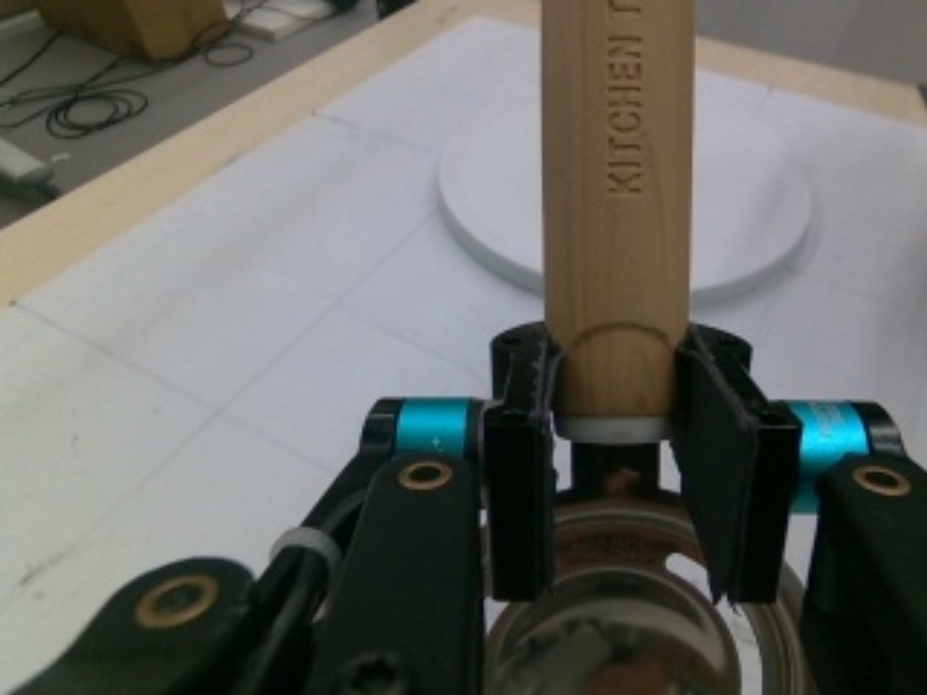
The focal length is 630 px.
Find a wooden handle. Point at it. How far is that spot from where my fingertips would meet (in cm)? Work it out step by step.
Where the fingertips would meet: pixel (607, 389), depth: about 11.4 cm
Wooden handle: pixel (615, 41), depth: about 8.5 cm
Ahead = object depth - fingertip depth = 8.5 - 11.4 = -2.9 cm
Right of the fingertips: about -0.1 cm
Down from the fingertips: about -4.9 cm
Straight-line distance = sqrt(ahead^2 + right^2 + down^2) = sqrt((-2.9)^2 + (-0.1)^2 + (-4.9)^2) = 5.7 cm
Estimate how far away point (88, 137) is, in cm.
151.9
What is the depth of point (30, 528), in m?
0.217
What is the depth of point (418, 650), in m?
0.047
